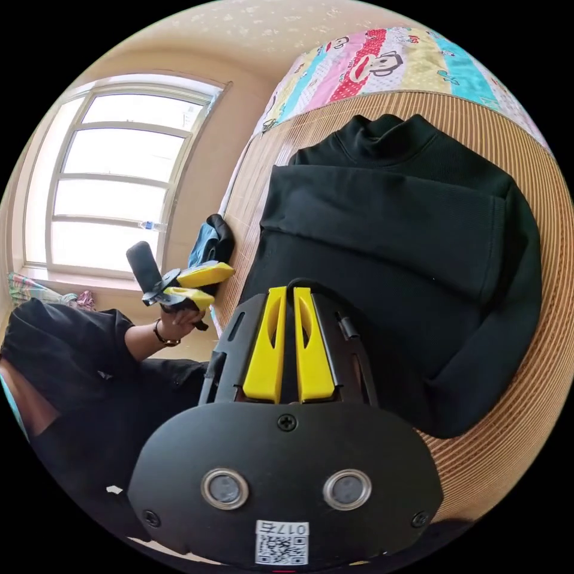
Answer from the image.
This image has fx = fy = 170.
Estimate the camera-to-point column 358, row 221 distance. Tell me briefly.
226 millimeters from the camera.

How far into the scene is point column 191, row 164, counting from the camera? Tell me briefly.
Point column 191, row 164 sits about 994 millimeters away.

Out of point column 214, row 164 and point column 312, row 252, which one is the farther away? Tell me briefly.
Probably point column 214, row 164.

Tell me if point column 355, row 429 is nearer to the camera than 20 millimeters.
No.

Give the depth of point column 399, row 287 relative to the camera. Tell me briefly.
It's roughly 191 millimeters from the lens.

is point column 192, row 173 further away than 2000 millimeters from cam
No.

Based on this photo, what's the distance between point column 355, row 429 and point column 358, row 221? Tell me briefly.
Roughly 249 millimeters in a straight line.

